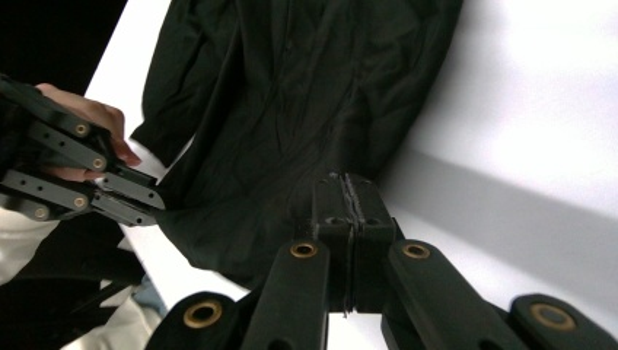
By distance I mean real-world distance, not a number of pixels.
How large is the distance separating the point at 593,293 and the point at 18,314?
1.53 meters

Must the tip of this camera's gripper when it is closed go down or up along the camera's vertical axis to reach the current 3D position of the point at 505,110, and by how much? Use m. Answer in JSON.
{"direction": "up", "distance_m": 0.034}

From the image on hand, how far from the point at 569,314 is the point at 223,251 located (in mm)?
162

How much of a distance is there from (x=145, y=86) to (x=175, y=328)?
0.38m

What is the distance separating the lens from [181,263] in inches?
9.65

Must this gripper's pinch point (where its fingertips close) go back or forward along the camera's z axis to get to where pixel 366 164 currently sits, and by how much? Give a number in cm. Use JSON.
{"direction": "forward", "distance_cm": 3.1}

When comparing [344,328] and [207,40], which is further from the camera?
[207,40]

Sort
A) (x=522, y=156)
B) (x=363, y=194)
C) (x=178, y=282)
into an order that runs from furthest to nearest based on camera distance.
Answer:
(x=178, y=282) > (x=522, y=156) > (x=363, y=194)

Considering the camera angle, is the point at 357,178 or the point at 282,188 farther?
the point at 282,188

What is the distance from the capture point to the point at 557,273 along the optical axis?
0.10 metres

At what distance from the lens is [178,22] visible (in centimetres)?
33.7

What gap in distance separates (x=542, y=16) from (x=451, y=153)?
62 millimetres

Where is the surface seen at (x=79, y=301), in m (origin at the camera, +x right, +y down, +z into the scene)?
(-0.898, 0.493, 1.234)

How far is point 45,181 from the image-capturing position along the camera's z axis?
0.590 feet

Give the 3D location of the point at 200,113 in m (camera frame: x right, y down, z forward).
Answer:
(-0.093, -0.054, 0.272)

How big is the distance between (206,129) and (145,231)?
0.398 feet

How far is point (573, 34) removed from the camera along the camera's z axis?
0.11 metres

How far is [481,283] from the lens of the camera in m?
0.12

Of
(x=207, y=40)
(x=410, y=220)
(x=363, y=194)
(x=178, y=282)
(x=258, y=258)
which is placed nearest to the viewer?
(x=363, y=194)

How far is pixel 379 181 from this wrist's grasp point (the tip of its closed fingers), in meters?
0.04

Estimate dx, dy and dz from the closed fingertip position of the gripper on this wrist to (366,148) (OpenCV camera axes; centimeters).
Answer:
(1.8, -2.1, 3.2)

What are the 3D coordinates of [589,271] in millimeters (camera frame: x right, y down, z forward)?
(88, 30, 98)

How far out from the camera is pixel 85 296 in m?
1.25

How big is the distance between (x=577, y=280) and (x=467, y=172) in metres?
0.05

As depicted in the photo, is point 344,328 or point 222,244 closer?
point 344,328

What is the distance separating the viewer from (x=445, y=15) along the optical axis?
0.430ft

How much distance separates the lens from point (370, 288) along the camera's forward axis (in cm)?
8.0
